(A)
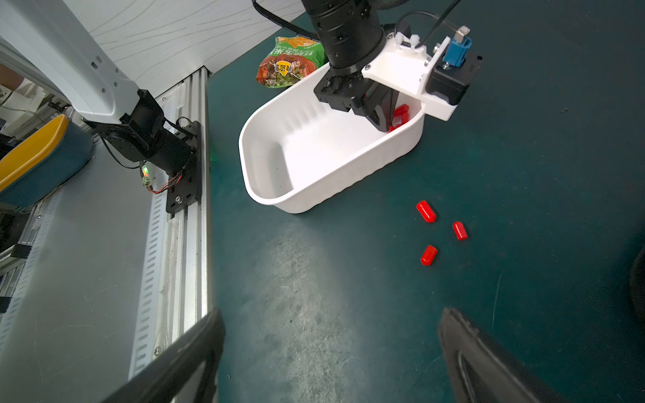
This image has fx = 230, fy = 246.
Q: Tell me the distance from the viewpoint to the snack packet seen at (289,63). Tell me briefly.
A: Roughly 16.2 inches.
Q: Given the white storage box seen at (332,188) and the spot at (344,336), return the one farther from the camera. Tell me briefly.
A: The white storage box seen at (332,188) is deeper.
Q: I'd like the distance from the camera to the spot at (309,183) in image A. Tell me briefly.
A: It's 10.3 inches away.
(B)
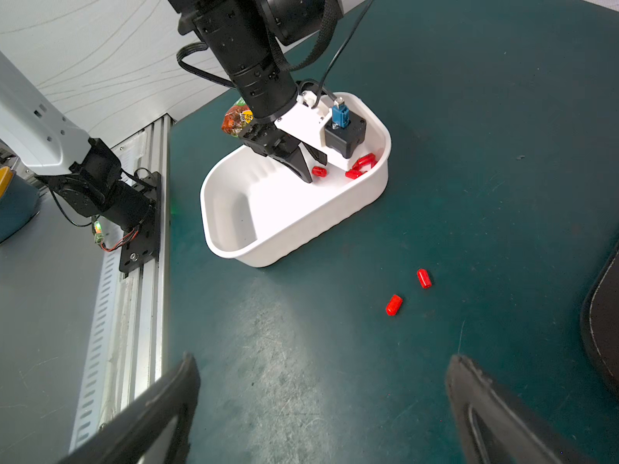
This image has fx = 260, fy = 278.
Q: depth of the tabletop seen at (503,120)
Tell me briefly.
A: Looks like 13.2 inches.
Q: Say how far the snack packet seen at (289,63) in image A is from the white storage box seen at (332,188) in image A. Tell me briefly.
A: Just about 10.1 inches.
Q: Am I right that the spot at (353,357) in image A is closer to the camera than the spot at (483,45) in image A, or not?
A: yes
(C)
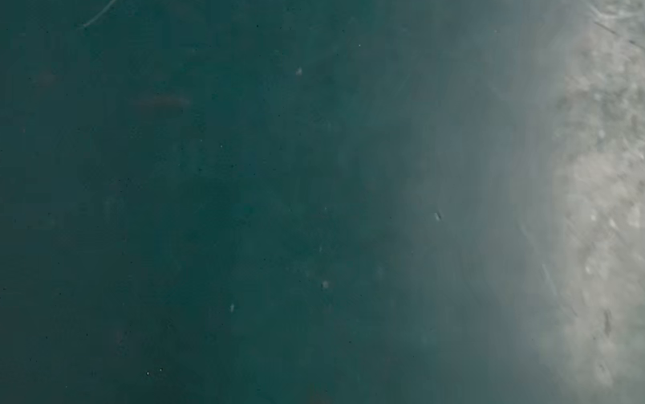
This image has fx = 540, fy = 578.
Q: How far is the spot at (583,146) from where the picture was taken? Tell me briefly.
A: Depth: 6.5 inches.
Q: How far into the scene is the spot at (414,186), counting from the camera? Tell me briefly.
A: The depth is 6.7 inches.
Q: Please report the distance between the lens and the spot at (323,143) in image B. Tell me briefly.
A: The depth is 11.7 inches.
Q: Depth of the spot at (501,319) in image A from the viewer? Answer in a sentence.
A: The spot at (501,319) in image A sits about 8.1 inches away.
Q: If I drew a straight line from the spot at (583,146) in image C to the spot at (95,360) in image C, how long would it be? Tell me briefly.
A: ~6.6 inches
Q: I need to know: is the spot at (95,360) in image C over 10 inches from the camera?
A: no
